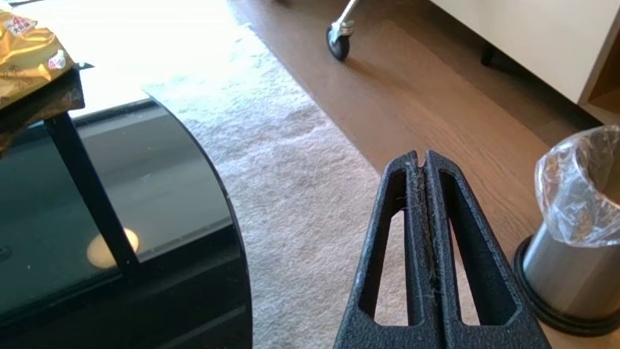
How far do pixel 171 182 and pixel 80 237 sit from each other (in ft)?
0.291

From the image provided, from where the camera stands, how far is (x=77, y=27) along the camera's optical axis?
162.8cm

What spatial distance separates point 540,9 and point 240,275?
105.3 cm

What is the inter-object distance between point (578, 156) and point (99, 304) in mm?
667

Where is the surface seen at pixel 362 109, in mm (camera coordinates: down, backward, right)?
(-165, -1330, 140)

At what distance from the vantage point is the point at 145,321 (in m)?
0.393

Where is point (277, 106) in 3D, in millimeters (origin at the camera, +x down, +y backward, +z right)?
(-171, -1337, -75)

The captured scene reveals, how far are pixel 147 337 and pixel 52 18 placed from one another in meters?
1.556

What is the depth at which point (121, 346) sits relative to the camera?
379 mm

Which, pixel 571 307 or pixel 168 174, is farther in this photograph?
pixel 571 307

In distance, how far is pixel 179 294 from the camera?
0.409 m

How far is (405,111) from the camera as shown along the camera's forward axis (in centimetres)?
132.4

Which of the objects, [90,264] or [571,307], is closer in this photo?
[90,264]

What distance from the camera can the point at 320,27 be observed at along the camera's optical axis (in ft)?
5.375

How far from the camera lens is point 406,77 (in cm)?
143.8

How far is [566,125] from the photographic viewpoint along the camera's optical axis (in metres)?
1.275

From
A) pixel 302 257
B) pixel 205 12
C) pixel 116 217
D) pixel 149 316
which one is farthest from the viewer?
pixel 205 12

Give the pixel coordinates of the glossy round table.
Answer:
(72,260)
